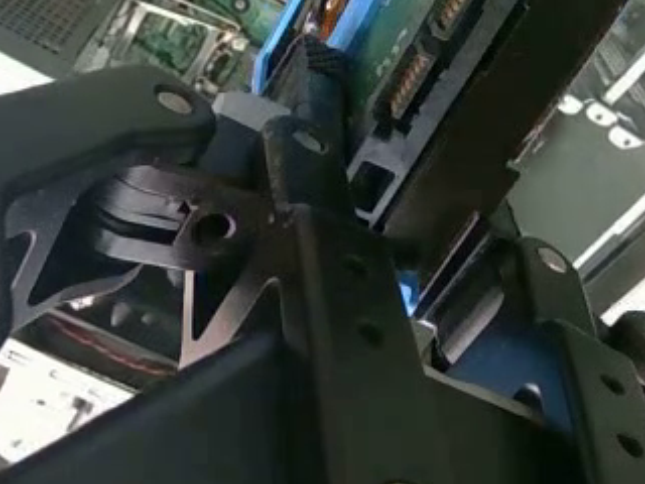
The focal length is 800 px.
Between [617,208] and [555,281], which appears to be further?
[617,208]

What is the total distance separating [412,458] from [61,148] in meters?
0.051

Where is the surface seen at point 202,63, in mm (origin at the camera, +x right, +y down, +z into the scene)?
(-70, -105, 462)

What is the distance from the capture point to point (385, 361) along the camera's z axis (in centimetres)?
8.0

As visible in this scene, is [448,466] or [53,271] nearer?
[448,466]

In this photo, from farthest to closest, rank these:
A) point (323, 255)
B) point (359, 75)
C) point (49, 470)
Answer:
1. point (359, 75)
2. point (323, 255)
3. point (49, 470)

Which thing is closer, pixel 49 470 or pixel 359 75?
pixel 49 470

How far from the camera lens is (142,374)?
1.380 ft

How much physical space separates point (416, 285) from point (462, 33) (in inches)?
1.71

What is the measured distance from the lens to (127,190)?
4.01 inches

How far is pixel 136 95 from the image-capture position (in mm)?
104

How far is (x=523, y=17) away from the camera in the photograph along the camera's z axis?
4.41 inches

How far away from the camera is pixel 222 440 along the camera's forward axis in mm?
73

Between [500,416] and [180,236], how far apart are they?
0.047 m

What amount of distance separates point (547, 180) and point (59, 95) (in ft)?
1.271

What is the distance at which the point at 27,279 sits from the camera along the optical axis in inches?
3.72

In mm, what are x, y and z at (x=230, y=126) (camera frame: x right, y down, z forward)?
(-14, -17, 119)

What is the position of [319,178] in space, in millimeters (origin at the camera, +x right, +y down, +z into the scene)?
(0, -9, 110)

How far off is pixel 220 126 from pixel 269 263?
31 millimetres

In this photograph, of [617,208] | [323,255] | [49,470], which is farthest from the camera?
[617,208]

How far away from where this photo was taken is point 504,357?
113 millimetres

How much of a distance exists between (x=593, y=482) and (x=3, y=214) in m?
0.064

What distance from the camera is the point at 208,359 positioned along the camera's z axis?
8.1 centimetres
